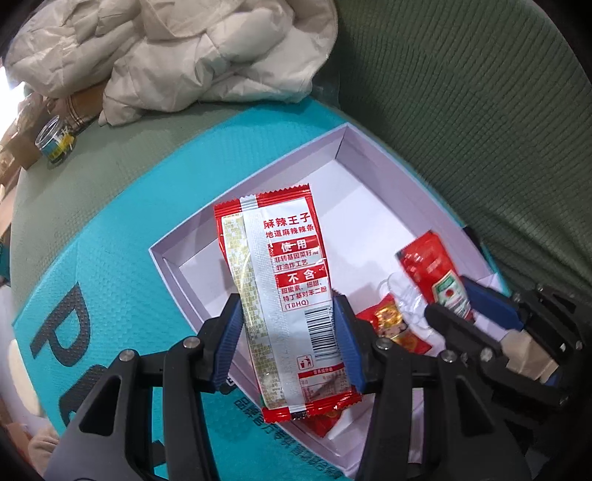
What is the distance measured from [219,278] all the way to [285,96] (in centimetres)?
25.1

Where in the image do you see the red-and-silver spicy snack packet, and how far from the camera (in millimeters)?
(285, 289), 116 millimeters

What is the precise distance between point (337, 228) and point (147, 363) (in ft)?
0.640

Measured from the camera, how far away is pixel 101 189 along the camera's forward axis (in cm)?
23.3

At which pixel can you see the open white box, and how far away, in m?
(344, 148), 0.232 m

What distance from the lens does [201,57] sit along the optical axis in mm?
216

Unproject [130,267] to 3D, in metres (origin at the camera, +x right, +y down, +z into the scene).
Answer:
(-0.164, 0.031, 0.191)

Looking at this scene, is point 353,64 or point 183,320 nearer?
point 183,320

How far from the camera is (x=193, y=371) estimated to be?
0.208ft

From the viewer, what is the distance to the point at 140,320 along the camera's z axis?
172mm

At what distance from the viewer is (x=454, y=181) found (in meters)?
0.248

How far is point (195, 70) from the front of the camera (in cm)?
23.1

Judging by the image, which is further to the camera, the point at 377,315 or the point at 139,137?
the point at 139,137

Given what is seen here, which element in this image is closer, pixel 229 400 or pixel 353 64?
pixel 229 400

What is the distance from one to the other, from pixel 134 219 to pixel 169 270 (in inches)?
4.21

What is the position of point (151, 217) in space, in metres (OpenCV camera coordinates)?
(-0.151, -0.023, 0.215)

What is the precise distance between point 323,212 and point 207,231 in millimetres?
115

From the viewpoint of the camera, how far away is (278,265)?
0.119 meters

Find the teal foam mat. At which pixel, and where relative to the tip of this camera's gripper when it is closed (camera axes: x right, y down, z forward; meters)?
(111, 237), offset (-0.204, -0.035, 0.072)

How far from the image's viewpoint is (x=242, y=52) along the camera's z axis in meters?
0.224
